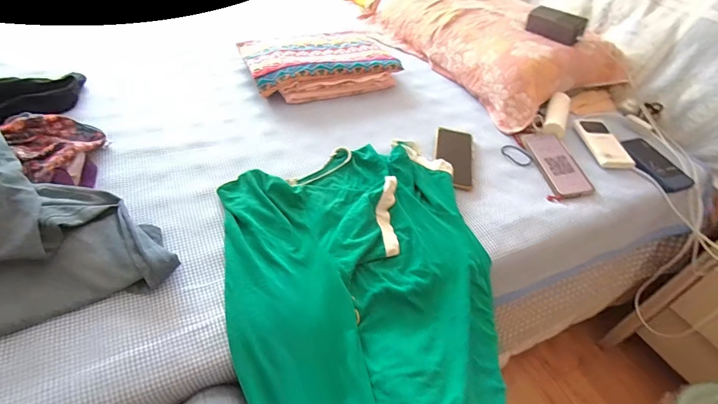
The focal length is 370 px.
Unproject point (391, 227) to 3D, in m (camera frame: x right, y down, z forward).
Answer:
(0.052, 0.041, 0.595)

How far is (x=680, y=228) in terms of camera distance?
81.3cm

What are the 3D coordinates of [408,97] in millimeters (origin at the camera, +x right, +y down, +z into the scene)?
(120, -255, 904)

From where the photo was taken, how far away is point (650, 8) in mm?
884

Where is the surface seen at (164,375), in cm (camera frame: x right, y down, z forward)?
(-23.4, 20.9, 44.6)

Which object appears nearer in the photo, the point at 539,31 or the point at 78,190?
the point at 78,190

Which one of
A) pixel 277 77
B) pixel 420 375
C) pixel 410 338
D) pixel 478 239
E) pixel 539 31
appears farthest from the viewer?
pixel 539 31

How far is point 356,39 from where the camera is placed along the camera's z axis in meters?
0.97

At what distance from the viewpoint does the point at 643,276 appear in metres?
0.88

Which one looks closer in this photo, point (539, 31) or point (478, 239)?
point (478, 239)

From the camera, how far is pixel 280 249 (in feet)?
1.78

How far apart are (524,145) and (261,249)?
574mm

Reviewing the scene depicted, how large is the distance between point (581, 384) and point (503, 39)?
880 mm

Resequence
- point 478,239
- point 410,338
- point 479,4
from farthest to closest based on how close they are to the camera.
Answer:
point 479,4 > point 478,239 > point 410,338

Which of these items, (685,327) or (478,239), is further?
(685,327)

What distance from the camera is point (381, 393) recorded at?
0.43 metres

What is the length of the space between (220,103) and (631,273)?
40.02 inches

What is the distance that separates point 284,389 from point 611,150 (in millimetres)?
761

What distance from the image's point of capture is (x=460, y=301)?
53.4 centimetres

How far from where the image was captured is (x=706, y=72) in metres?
0.81

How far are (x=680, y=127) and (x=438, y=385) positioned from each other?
2.798 feet

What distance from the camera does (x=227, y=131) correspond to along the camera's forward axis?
0.76 m

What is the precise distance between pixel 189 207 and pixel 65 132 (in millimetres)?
263
